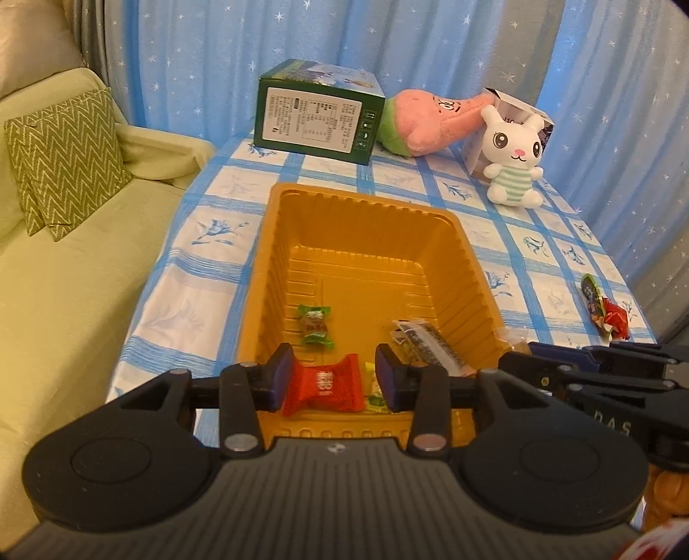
### Quick one: depth of the spot at pixel 419,313? Roughly is fine.
33 cm

### Give me the range from the camera to the spot at pixel 363,266. Roughly is fine.
36 cm

### Let me check the distance from the spot at pixel 419,313 to the spot at pixel 91,154. Roughly is fine.
103 cm

